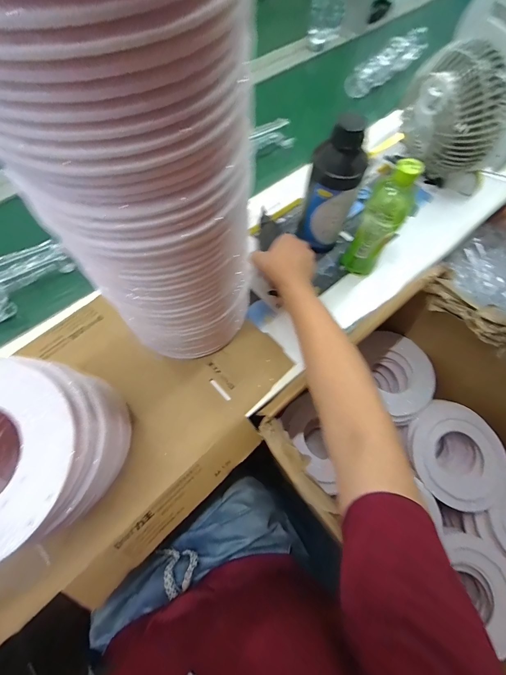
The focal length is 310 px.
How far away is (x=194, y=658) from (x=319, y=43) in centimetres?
126.9

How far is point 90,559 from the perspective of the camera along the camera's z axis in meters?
0.40

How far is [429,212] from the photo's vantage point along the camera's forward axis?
0.62m

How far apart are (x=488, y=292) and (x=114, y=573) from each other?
91.1cm

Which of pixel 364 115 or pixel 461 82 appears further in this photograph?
pixel 364 115

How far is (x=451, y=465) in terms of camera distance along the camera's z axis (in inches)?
27.53

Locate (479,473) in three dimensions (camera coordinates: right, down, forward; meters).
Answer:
(0.466, 0.280, 0.648)

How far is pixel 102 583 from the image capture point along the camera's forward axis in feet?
1.34

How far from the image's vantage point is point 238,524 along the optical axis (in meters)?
0.52

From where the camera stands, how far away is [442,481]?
0.69 metres

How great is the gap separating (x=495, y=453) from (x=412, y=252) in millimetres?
453

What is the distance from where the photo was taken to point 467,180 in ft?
2.15

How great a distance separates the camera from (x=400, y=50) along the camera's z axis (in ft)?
2.62

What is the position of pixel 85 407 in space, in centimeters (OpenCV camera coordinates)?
(-18.3, 7.6, 34.4)

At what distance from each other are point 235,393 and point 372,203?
1.168 feet

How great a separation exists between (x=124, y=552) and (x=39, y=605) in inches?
4.00

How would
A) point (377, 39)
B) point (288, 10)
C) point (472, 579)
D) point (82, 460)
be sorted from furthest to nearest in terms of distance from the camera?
point (288, 10)
point (377, 39)
point (472, 579)
point (82, 460)

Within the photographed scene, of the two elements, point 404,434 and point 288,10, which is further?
point 288,10

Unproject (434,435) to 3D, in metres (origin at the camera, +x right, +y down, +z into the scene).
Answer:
(0.375, 0.203, 0.651)

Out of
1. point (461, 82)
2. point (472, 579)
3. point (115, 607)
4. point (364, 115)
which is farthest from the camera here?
point (364, 115)

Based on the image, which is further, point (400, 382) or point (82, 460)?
point (400, 382)

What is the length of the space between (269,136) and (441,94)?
1.038 ft

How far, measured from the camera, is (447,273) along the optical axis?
1.723 ft
